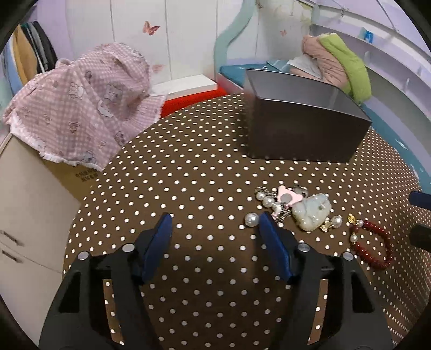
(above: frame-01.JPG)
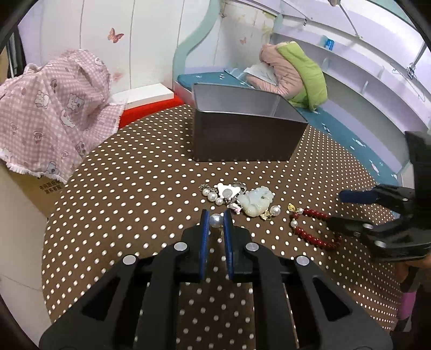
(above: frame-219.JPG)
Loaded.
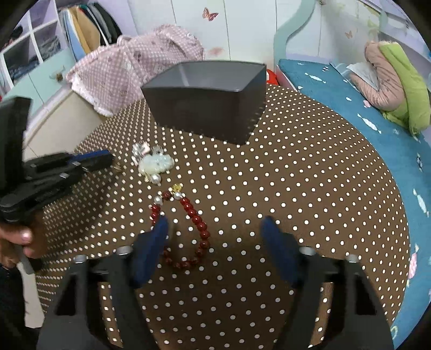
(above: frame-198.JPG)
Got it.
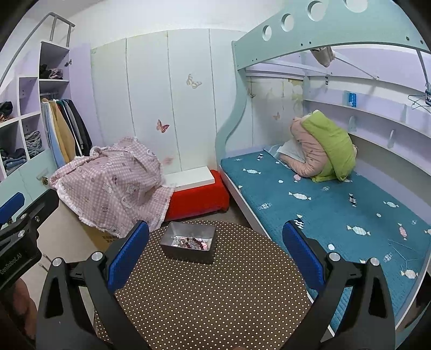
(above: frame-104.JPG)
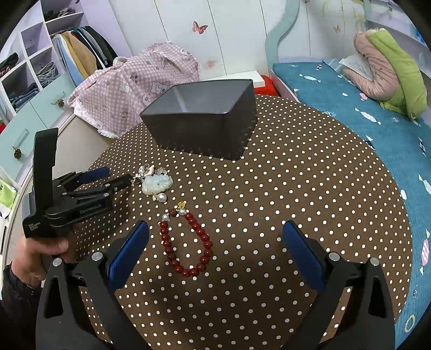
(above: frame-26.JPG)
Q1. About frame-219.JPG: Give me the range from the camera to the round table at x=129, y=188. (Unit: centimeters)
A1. 16

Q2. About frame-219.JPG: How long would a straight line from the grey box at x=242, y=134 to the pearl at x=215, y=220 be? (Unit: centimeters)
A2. 10

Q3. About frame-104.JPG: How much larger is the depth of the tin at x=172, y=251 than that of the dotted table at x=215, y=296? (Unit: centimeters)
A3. 9

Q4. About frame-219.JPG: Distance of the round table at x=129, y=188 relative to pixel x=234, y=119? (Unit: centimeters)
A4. 13

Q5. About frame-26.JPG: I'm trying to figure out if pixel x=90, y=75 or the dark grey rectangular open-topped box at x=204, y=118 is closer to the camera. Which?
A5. dark grey rectangular open-topped box at x=204, y=118

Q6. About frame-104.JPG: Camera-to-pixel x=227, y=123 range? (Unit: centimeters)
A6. 161

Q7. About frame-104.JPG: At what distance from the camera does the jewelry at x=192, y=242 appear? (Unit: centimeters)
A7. 49

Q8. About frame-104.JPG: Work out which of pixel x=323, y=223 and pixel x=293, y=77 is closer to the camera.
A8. pixel x=323, y=223

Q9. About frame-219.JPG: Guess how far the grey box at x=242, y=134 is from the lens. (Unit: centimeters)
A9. 18

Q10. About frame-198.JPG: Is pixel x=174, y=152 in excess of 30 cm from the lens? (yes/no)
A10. no

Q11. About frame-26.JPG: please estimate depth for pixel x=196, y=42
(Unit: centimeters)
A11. 103

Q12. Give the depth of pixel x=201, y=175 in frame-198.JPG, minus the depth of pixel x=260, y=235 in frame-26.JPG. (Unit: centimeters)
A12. 3

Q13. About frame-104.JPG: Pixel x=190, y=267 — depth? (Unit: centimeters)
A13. 41

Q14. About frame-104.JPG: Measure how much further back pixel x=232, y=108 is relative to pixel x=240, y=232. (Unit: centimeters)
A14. 105

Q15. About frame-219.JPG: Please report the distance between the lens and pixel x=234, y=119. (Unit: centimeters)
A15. 16

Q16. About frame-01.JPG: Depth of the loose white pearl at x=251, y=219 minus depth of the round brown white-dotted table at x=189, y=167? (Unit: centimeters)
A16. -4

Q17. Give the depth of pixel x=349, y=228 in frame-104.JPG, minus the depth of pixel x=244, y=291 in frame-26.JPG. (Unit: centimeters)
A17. 60

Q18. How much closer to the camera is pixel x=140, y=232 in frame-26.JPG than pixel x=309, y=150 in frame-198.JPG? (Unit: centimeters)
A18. 7

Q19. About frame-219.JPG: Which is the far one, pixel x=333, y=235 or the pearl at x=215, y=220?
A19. pixel x=333, y=235

